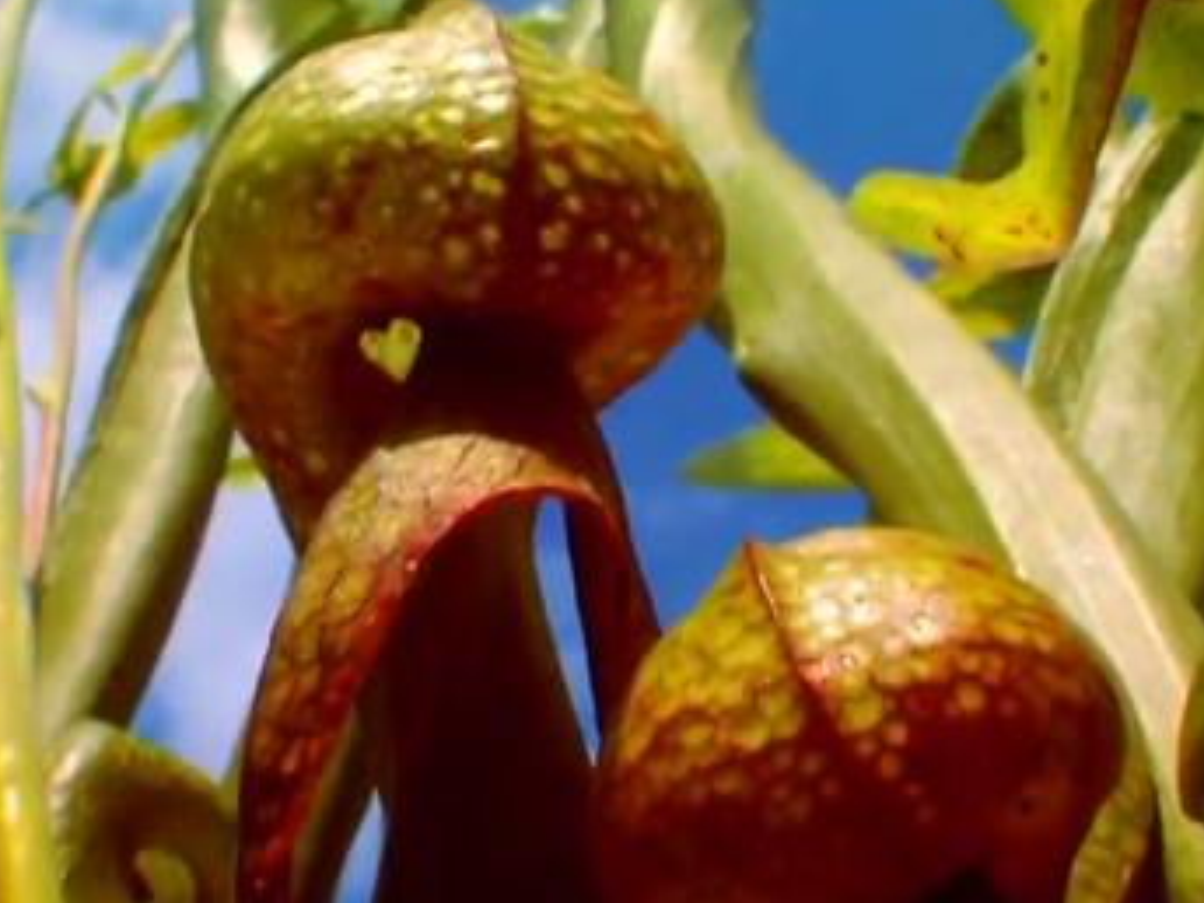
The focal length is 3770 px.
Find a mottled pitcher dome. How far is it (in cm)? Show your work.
Position in the image: (439, 232)
Edges: (194, 295), (691, 162)
Size in the image = sqrt((691 - 194)^2 + (295 - 162)^2) = 514 px
True size ≈ 5.0 cm
Depth = focal length * true size / size in the image = 3770 * 5.0 / 514 = 36.7 cm
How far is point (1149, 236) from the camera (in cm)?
48.4
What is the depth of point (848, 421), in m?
0.42
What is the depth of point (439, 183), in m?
0.36
